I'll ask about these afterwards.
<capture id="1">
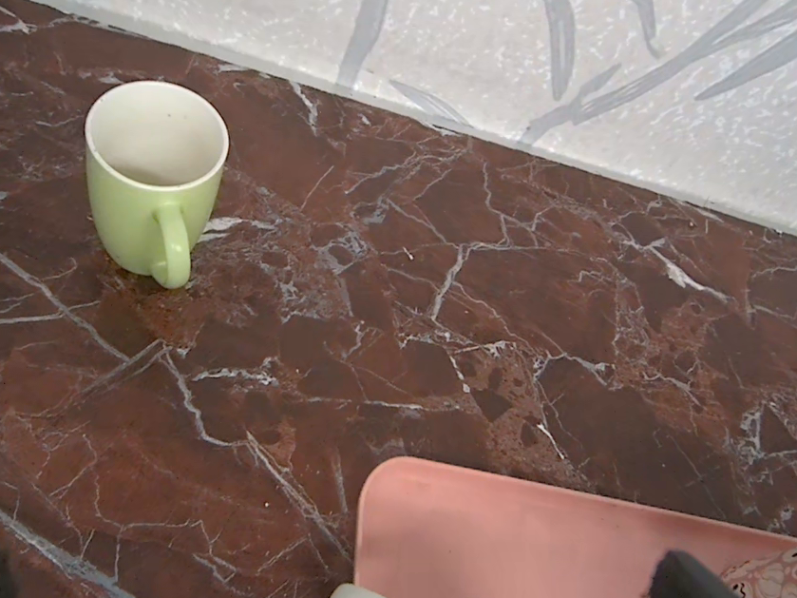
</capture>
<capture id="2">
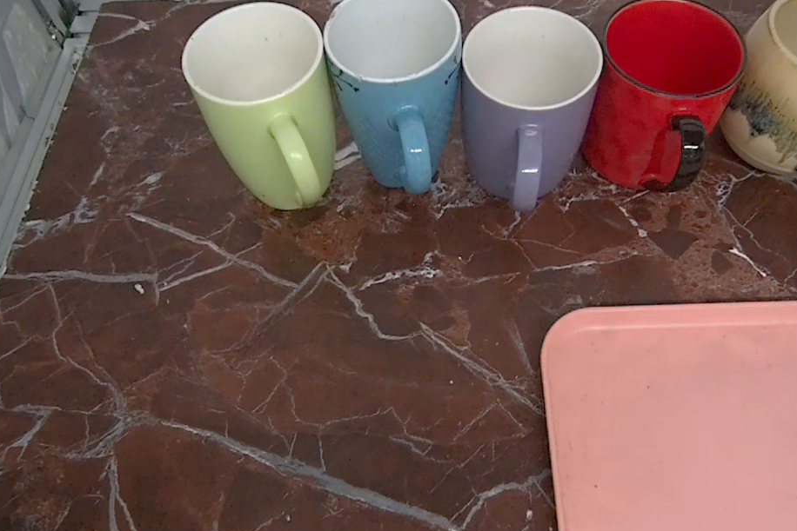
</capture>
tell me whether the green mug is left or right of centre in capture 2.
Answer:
left
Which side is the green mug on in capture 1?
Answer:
left
